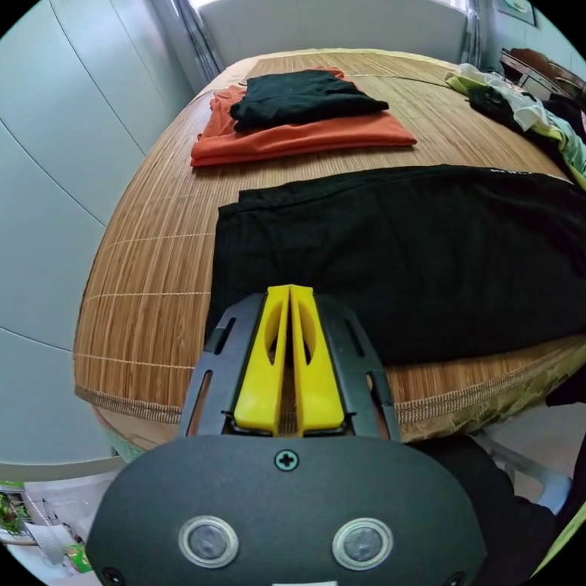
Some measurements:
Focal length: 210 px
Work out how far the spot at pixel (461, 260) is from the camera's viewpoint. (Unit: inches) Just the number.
6.4
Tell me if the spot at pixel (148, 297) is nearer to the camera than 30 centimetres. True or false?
true
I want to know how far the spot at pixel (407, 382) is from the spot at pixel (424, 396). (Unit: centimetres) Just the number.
1.8
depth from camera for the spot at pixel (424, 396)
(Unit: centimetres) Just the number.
13.0
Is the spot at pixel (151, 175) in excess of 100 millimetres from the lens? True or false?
true
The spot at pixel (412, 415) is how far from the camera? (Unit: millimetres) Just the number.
127
